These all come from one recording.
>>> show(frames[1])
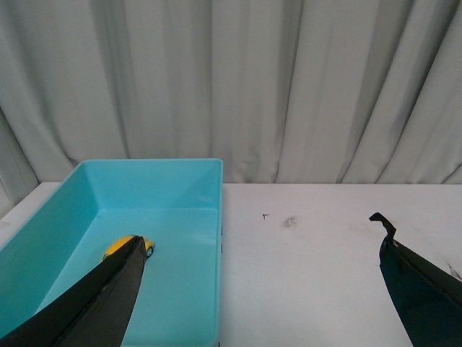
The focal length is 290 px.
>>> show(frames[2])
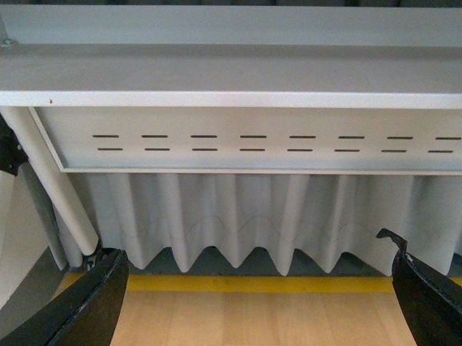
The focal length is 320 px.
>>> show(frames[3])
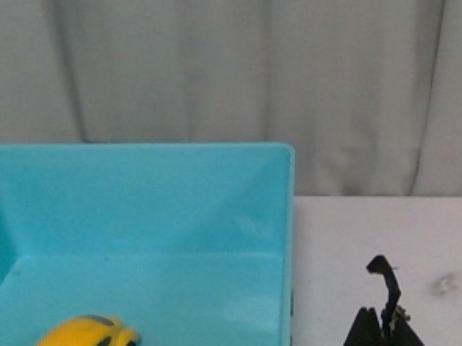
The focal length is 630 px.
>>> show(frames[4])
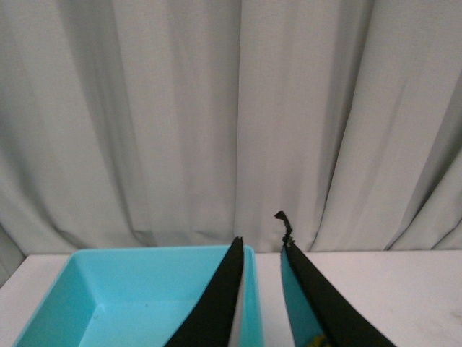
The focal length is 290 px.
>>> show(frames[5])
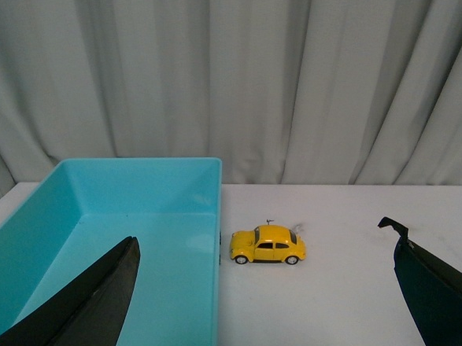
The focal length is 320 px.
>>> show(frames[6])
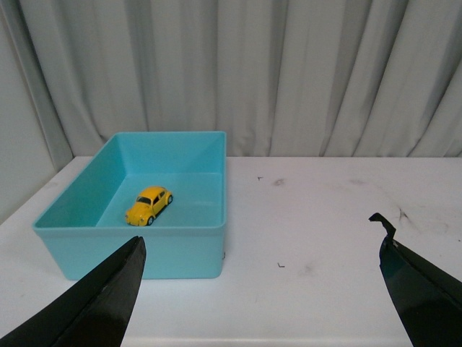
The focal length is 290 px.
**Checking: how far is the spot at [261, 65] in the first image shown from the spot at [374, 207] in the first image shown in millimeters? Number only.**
340

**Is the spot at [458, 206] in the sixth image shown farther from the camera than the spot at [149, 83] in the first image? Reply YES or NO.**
YES

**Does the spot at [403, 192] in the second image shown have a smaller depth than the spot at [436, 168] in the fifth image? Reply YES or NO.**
NO

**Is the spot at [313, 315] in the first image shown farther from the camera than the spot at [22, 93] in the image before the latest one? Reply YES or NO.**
NO

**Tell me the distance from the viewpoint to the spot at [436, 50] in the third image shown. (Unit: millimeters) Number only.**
494

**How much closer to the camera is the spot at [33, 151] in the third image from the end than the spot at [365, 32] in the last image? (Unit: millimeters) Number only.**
164

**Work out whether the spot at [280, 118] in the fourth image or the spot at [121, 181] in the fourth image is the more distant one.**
spot at [121, 181] in the fourth image

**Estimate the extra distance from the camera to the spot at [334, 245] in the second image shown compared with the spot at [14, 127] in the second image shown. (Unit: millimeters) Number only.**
274

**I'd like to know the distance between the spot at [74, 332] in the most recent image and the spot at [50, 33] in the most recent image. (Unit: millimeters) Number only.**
635

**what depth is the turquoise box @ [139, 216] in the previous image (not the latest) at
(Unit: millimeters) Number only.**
517

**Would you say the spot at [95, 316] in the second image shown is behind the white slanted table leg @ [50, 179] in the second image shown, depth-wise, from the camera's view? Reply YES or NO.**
NO

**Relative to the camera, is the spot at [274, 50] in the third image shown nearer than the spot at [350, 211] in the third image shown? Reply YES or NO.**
YES

